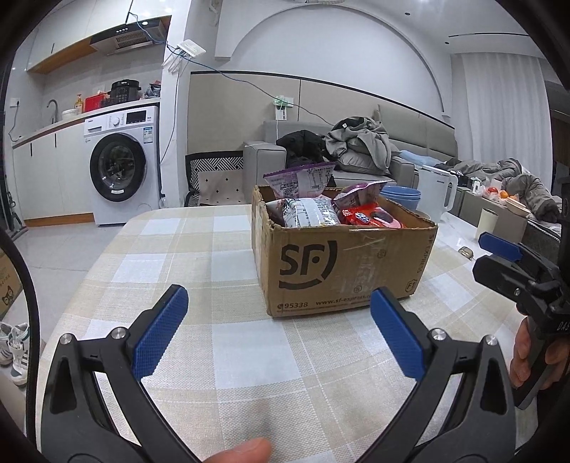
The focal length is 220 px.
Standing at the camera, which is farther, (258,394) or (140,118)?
(140,118)

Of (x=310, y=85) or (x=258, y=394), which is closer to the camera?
(x=258, y=394)

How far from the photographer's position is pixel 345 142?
7.145 ft

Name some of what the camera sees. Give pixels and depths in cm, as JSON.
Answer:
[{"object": "checked table", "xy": [221, 356], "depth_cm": 19.8}]

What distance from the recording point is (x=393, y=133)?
2.799 metres

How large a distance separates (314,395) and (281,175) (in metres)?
0.263

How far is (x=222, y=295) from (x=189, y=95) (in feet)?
8.194

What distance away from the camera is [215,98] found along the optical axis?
210.8 centimetres

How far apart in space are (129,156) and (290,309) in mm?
1792

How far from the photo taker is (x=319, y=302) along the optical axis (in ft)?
0.827

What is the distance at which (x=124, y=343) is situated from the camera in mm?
57

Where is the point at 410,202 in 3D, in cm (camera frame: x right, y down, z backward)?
(54.1, -9.2, -78.7)

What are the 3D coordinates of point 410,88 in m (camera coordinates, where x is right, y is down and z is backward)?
(2.211, -2.315, -2.680)

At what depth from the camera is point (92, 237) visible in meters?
1.377

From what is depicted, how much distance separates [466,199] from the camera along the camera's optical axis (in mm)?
1133

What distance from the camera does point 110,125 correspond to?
1220 millimetres

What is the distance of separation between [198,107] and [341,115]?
1792 millimetres

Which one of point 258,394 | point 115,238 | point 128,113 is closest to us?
point 258,394
